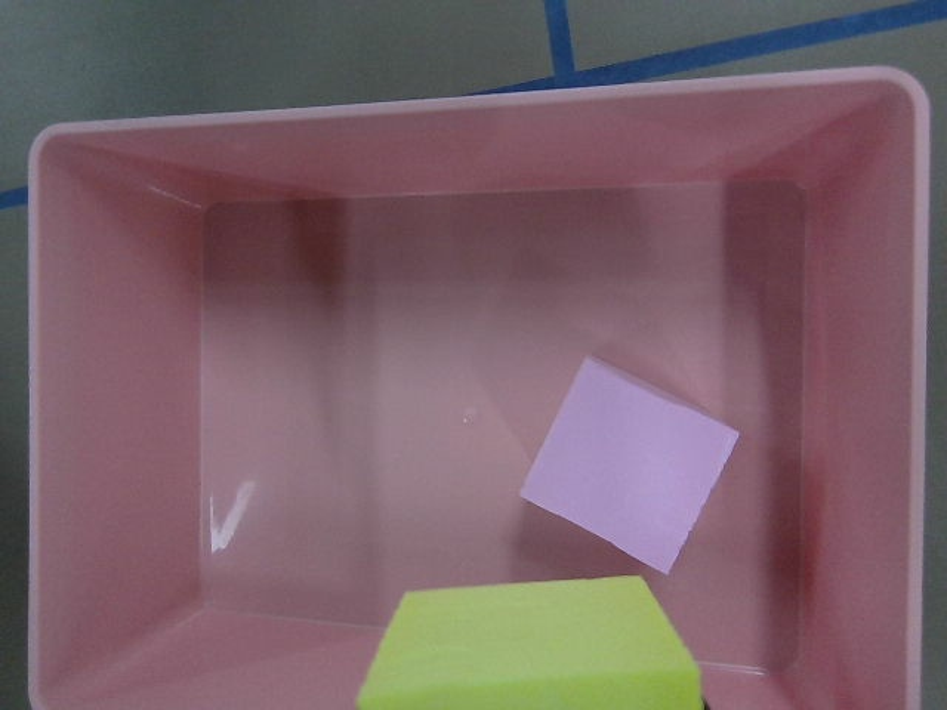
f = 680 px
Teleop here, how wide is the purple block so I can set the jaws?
~0.063m
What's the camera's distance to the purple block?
~0.262m
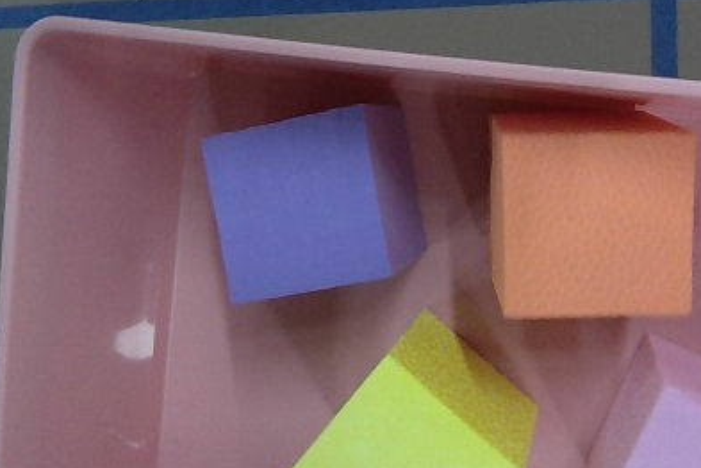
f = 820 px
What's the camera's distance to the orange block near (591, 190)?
~0.254m
